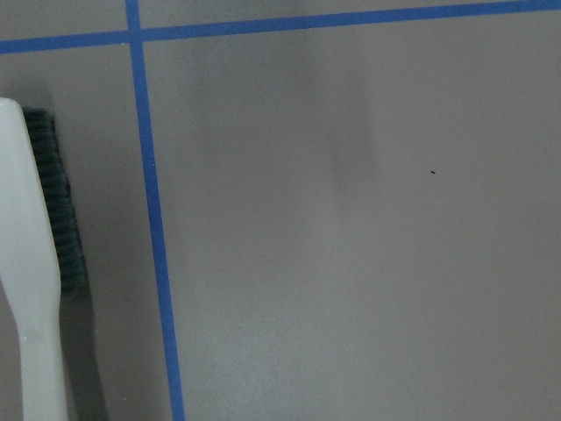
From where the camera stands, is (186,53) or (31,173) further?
(186,53)

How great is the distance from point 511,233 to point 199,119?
0.282 meters

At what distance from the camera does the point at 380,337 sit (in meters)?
0.343

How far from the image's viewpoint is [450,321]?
347 millimetres

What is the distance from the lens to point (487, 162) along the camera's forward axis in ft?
1.139

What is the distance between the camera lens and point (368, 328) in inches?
13.47

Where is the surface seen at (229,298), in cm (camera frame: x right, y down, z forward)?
(-4.3, 7.4, 33.3)

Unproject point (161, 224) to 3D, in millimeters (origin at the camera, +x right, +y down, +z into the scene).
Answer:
(-97, 12, 328)

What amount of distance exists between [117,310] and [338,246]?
0.188m

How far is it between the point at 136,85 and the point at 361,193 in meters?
0.203

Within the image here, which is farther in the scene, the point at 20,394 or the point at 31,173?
the point at 20,394

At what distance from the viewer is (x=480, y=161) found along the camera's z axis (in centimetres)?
34.7

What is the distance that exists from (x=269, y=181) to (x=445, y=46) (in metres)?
0.188

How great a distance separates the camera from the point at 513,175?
0.349 meters

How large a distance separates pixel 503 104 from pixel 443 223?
11.4cm

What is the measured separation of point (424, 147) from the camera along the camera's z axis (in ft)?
1.125

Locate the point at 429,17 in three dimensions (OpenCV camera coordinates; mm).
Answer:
(125, -162, 341)

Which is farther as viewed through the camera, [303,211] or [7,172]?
[303,211]

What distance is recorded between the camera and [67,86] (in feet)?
1.051

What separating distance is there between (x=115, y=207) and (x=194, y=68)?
12.8cm

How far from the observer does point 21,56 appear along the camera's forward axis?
0.317m
